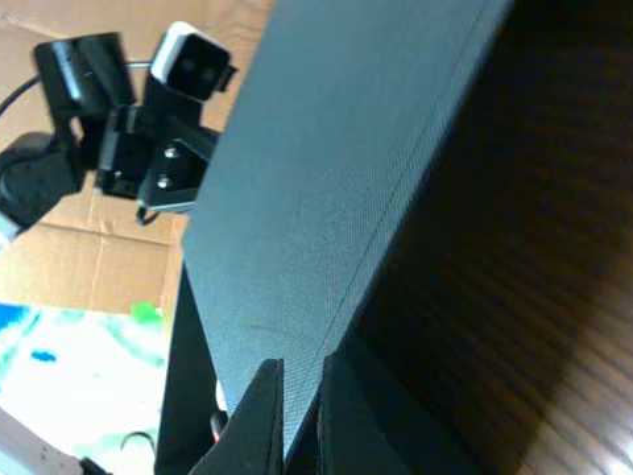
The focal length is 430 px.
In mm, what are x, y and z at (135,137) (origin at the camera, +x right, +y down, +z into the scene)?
(-123, -67, 279)

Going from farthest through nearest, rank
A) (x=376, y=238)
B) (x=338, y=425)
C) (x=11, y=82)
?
(x=11, y=82) → (x=376, y=238) → (x=338, y=425)

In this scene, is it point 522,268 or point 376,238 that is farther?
point 522,268

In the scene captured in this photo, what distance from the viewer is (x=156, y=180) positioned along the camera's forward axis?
28.5 cm

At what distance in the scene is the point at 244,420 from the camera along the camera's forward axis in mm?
69

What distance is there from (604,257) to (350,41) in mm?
114

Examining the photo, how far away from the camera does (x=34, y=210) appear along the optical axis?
0.333 meters

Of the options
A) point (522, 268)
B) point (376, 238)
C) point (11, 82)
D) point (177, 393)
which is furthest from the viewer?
point (11, 82)

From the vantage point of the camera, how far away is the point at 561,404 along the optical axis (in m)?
0.128

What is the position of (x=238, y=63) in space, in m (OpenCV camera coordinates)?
(-0.101, -0.221, 0.537)

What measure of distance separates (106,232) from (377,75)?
0.963m

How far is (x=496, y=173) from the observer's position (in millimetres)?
156

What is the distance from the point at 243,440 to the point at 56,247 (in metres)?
1.049

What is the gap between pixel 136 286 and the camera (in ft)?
3.427

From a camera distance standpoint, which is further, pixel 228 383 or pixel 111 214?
pixel 111 214

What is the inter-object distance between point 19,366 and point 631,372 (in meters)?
1.285

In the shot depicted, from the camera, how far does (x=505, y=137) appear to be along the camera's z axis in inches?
6.07

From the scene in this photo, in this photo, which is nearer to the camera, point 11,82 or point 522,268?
point 522,268

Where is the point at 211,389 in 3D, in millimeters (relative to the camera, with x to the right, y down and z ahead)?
(-78, 112, 310)

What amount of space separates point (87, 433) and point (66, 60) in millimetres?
1216

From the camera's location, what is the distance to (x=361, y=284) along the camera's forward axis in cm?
12.1

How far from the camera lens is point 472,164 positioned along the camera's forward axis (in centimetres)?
16.7

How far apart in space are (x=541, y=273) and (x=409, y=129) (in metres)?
0.061
